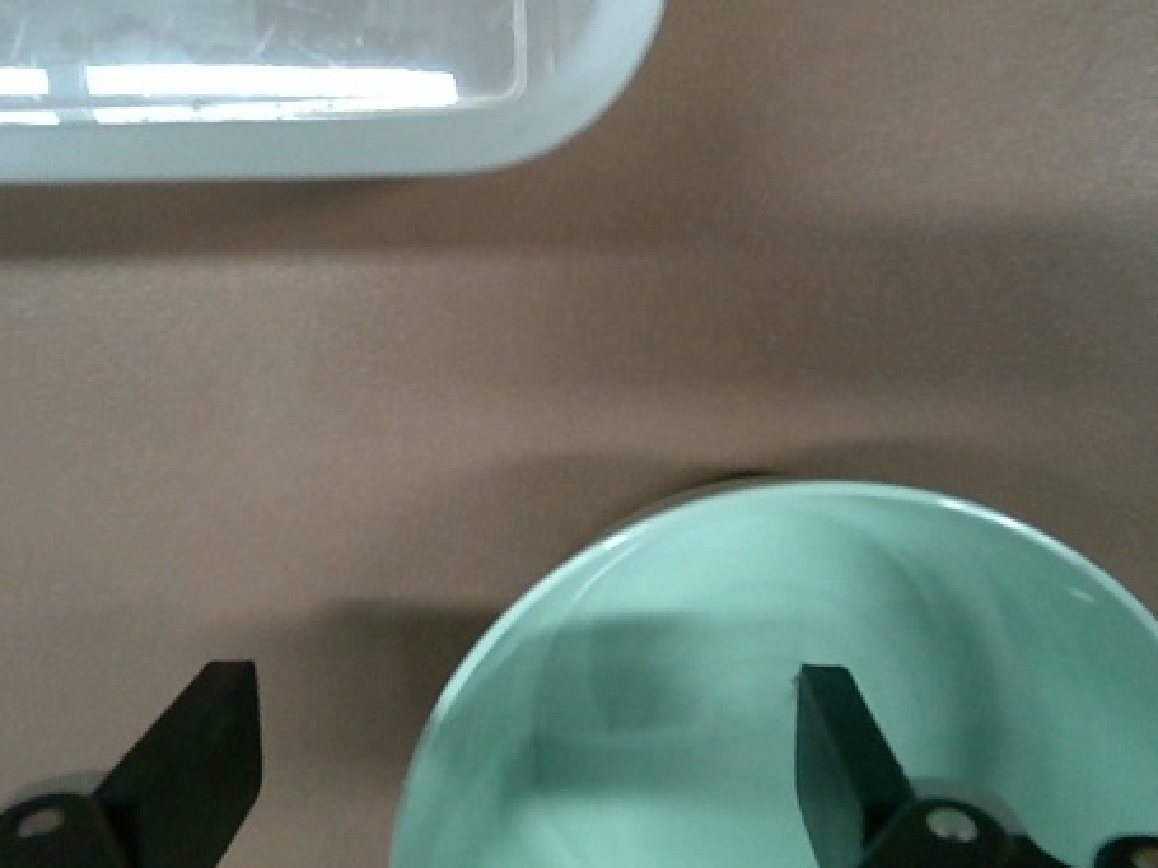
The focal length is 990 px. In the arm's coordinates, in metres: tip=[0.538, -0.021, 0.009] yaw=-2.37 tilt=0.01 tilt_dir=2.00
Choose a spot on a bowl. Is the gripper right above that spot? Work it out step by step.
Bowl: pixel (655, 803)
Spot straight below the gripper: (529, 711)
Offset right in the picture ≈ 0.021 m
Offset up in the picture ≈ -0.020 m
Picture right, in the arm's axes = (cos(yaw), sin(yaw)) = (cos(-2.37), sin(-2.37)) = (-0.717, -0.697)
Picture up, in the arm's axes = (-sin(yaw), cos(yaw)) = (0.697, -0.717)
Move = offset right * picture right + offset up * picture up = 0.021 * (-0.717, -0.697) + (-0.020) * (0.697, -0.717) = (-0.029, 0.000) m
Target = tip + move = (0.538, -0.021) + (-0.029, 0.000) = (0.509, -0.021) m
Distance to move = sqrt((-0.029)^2 + 0.000^2) = 0.029 m
Lined up (within 0.02 m)? 0.029 >= 0.02, so no
